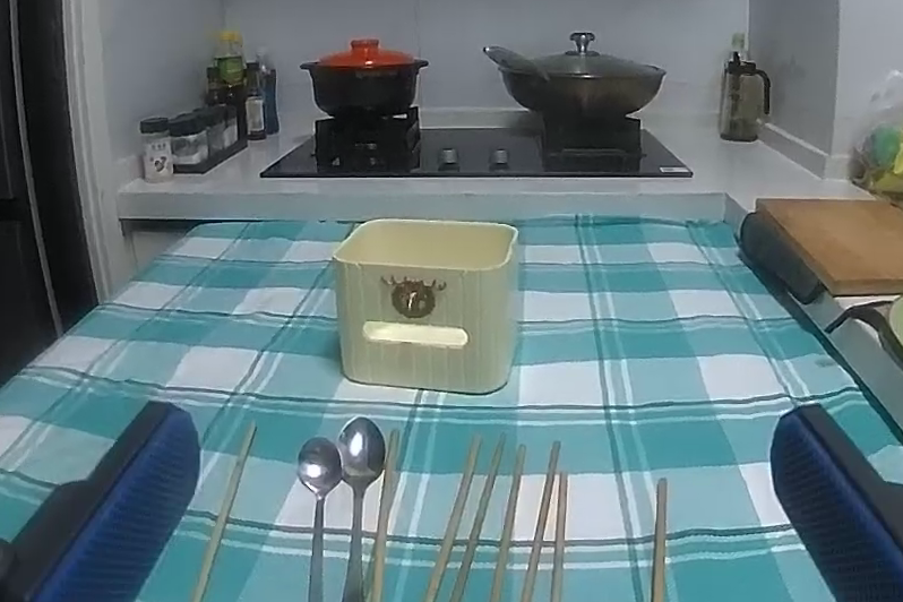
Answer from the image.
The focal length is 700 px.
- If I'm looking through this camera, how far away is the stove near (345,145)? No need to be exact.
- 129cm
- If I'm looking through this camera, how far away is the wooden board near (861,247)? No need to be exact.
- 73cm
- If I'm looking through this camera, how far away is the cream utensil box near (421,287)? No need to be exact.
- 59cm
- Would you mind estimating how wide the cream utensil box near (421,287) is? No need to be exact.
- 16cm
